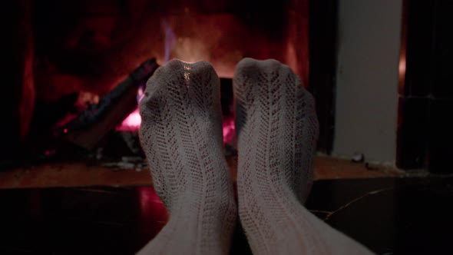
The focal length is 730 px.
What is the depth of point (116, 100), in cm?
168.8
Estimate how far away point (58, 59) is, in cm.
176.8
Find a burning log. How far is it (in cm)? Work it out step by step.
Position in the image: (107, 110)
Opposite edges: (70, 142), (157, 64)
Size in pixels = √((157 − 70)² + (142 − 64)²) = 117 px
Real size ≈ 27.0 cm
Depth = focal length × real size / size in pixels = 730 × 27.0 / 117 = 168.5 cm
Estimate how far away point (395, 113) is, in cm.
153.6
